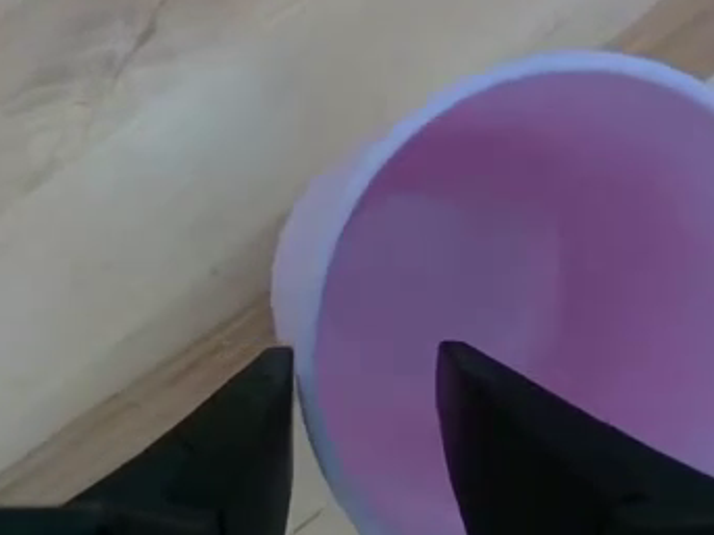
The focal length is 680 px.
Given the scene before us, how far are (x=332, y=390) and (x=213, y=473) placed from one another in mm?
117

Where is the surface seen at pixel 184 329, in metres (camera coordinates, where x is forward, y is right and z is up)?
(0.181, -0.047, -0.017)

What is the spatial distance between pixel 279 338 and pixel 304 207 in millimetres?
34

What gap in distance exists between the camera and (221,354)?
0.183 meters

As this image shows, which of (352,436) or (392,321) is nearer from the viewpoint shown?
(352,436)

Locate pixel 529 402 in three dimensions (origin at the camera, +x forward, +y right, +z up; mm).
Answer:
(84, 21, -16)

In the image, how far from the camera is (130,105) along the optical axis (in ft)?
0.570

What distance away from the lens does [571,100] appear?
120 mm

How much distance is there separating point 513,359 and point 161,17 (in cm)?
13.1

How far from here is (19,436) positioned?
0.173m

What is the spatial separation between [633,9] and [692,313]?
0.347 feet

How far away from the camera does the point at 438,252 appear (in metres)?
0.184

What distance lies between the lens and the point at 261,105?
181 millimetres

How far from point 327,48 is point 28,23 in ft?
0.260

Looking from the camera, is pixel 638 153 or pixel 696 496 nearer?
pixel 696 496

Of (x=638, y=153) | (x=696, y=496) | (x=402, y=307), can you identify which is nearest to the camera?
(x=696, y=496)

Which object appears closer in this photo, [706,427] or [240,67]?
[706,427]

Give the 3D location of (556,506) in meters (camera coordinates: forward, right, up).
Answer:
(0.069, 0.020, -0.024)

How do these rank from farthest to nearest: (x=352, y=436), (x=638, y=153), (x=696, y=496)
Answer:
1. (x=352, y=436)
2. (x=638, y=153)
3. (x=696, y=496)

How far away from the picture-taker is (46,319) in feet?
0.567

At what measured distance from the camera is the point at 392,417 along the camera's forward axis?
0.580ft

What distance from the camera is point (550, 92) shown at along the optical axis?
118 millimetres

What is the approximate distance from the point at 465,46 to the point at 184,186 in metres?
0.088
